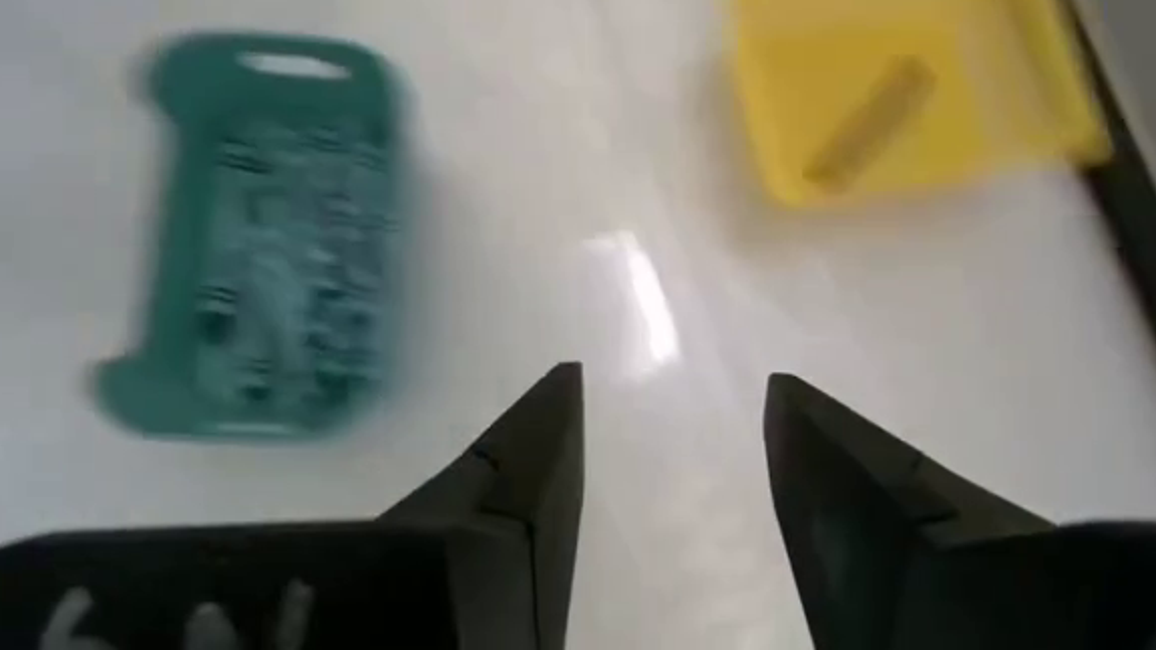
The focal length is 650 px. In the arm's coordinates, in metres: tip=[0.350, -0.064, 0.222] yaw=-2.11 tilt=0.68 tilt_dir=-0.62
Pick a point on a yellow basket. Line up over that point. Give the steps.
Yellow basket: at (903, 57)
Spot straight below the gripper: (610, 462)
Offset right in the picture ≈ 0.150 m
Offset up in the picture ≈ 0.203 m
Picture right, in the arm's axes = (cos(yaw), sin(yaw)) = (cos(-2.11), sin(-2.11)) = (-0.513, -0.858)
Picture up, in the arm's axes = (-sin(yaw), cos(yaw)) = (0.858, -0.513)
Move = offset right × picture right + offset up × picture up = 0.150 × (-0.513, -0.858) + 0.203 × (0.858, -0.513) = (0.097, -0.233) m
New position = tip + move = (0.350, -0.064) + (0.097, -0.233) = (0.447, -0.297) m
Length of the move = √(0.097² + (-0.233)²) = 0.252 m
Lined up before moving (within 0.02 m)? 0.252 ≥ 0.02, so no
